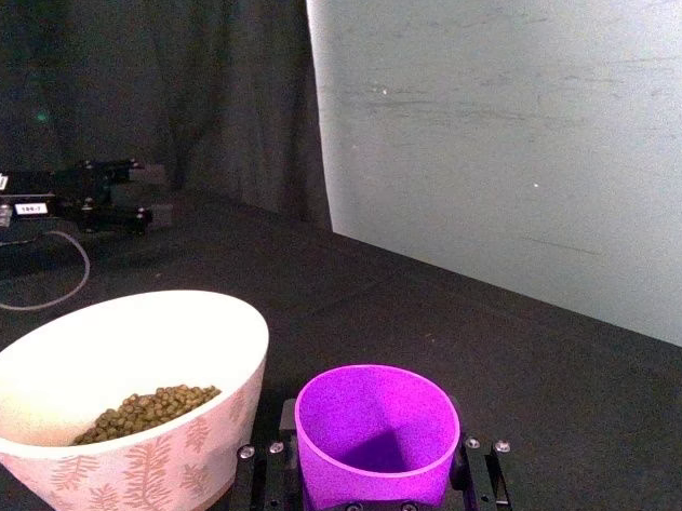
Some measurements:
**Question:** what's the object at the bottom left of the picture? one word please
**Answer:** bowl

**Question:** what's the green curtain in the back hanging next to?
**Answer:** the curtain is actually black, and it hangs next to a pale grey panel.

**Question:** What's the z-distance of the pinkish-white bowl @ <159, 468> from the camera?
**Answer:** about 167 millimeters

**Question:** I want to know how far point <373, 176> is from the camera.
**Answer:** about 931 millimeters

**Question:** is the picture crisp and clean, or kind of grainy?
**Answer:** it's kind of grainy, with visible noise in the dark areas.

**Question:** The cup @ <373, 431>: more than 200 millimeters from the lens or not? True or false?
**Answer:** false

